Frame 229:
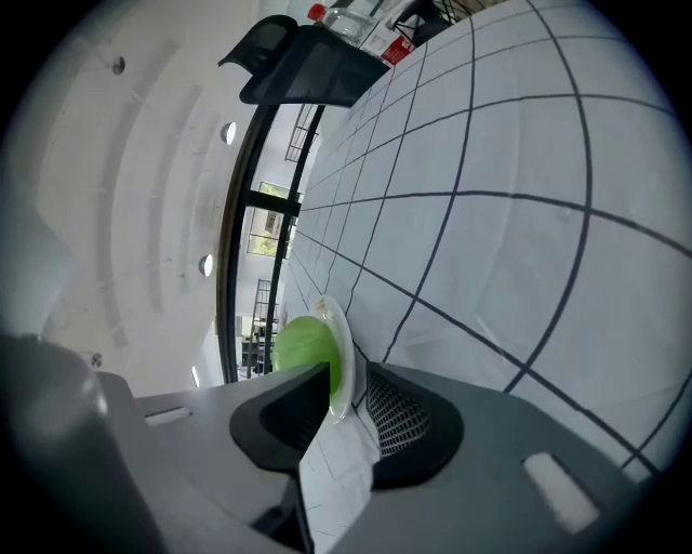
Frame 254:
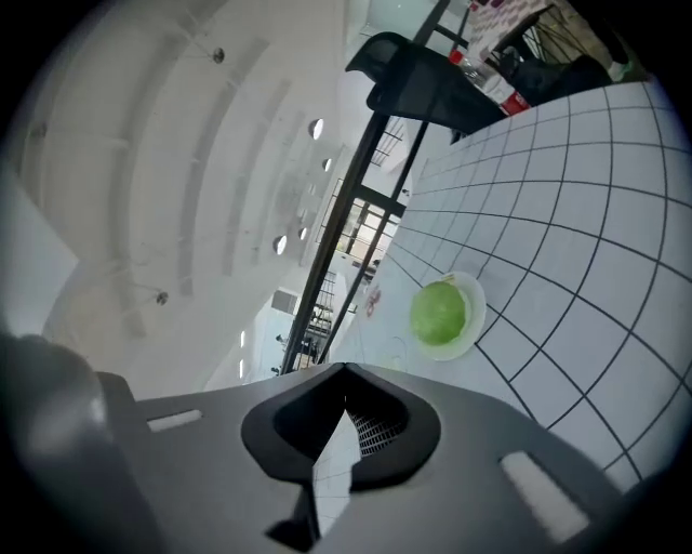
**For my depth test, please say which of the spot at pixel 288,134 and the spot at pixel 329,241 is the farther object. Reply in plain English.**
Probably the spot at pixel 288,134.

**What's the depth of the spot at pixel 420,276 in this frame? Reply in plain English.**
It's roughly 39.6 cm from the lens.

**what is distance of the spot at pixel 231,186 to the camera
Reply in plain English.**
Its depth is about 276.7 cm.

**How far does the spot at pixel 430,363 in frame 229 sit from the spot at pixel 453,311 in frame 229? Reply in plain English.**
About 3.7 cm, straight-line.

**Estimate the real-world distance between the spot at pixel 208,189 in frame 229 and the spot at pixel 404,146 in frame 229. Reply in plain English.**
Estimated: 544.1 cm.

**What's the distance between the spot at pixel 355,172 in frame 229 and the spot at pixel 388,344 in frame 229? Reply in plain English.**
approx 21.4 cm

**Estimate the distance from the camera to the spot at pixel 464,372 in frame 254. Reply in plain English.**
19.5 cm from the camera.

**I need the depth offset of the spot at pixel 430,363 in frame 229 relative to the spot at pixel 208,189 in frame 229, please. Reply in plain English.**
That's about -318.9 cm.

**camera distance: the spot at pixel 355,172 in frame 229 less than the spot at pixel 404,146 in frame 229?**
No.

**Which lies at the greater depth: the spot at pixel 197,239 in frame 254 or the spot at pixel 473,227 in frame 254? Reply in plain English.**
I think the spot at pixel 197,239 in frame 254.

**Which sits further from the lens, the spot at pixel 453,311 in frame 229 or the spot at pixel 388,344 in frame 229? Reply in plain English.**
The spot at pixel 388,344 in frame 229 sits farther back.

